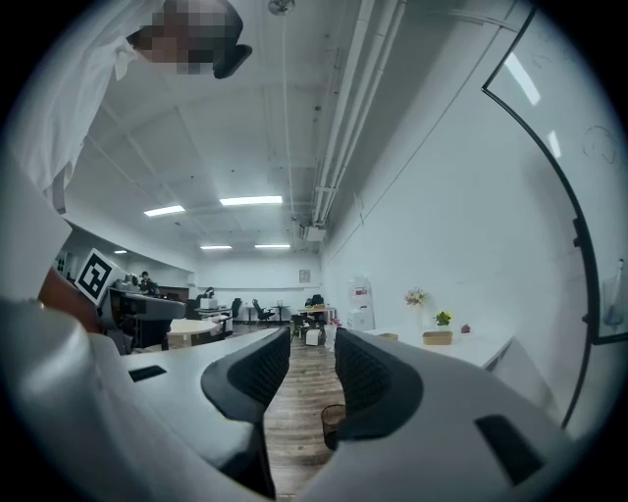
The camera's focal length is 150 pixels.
Depth estimate for pixel (223, 238), please.

17.3 feet.

camera to pixel (327, 211) distance pls

9.9 feet.

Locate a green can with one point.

Not in view.

Where in the image can you see any container?

(438, 337)

